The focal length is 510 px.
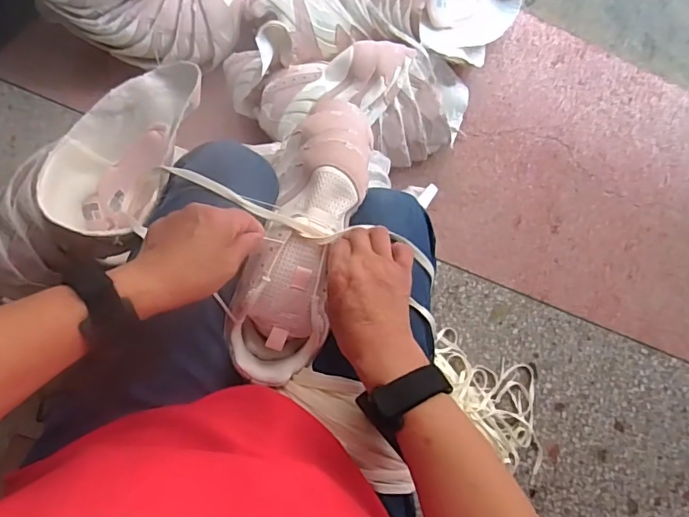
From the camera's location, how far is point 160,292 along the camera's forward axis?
35.6cm

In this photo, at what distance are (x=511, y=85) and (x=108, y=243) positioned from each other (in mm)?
832

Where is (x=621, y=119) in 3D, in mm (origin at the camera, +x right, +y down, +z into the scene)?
(576, -289, 1073)

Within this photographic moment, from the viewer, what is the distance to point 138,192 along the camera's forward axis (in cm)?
55.4

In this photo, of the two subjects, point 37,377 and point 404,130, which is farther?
point 404,130

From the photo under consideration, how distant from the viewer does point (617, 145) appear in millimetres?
1054

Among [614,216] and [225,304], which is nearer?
[225,304]

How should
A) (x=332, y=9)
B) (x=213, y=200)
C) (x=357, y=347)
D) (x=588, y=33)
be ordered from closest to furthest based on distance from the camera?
1. (x=357, y=347)
2. (x=213, y=200)
3. (x=332, y=9)
4. (x=588, y=33)

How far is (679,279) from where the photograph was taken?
108.3 centimetres

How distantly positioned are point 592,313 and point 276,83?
74.4 cm

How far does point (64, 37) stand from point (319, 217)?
67.6 centimetres

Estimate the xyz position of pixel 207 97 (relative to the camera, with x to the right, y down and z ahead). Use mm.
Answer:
(-236, -279, 890)

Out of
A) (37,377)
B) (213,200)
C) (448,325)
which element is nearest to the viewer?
(37,377)

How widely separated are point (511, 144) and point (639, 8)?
0.479m

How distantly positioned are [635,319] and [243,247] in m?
0.922

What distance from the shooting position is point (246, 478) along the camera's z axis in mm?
321

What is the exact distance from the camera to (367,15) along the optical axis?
2.762 ft

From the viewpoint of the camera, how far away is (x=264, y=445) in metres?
0.367

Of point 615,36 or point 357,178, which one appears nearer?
point 357,178

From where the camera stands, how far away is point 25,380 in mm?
314

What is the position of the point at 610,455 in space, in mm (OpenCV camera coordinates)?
(535, 395, 1035)

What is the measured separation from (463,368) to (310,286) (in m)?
0.566

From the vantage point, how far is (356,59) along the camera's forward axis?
0.773 metres
